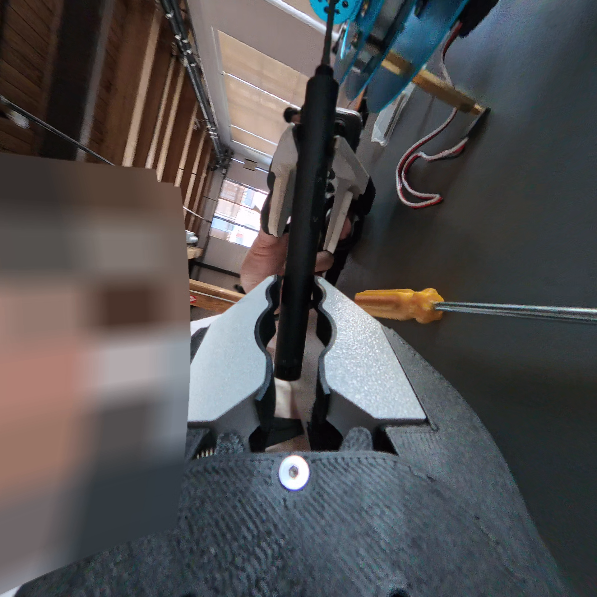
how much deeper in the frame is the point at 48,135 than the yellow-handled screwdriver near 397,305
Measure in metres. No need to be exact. By about 2.3 m.
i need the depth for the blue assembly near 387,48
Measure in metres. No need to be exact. It's 0.1 m away.
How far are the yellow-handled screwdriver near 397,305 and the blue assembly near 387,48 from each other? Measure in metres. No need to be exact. It comes to 0.1 m.
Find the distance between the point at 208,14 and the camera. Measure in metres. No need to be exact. Its depth is about 3.8 m.
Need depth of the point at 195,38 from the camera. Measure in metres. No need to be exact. Depth: 4.2 m.
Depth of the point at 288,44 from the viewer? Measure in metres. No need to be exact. 3.8 m from the camera.
